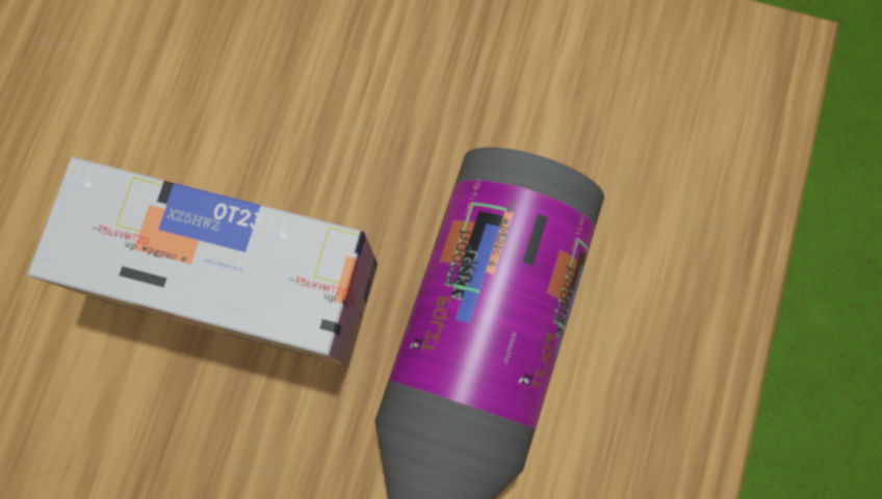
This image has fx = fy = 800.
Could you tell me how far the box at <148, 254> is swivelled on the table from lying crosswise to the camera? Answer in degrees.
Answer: 15°
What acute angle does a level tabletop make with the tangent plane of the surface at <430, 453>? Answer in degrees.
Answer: 31°
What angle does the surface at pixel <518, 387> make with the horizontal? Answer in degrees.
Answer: 35°
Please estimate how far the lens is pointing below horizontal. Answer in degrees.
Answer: 78°
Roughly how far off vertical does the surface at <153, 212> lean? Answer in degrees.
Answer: 90°
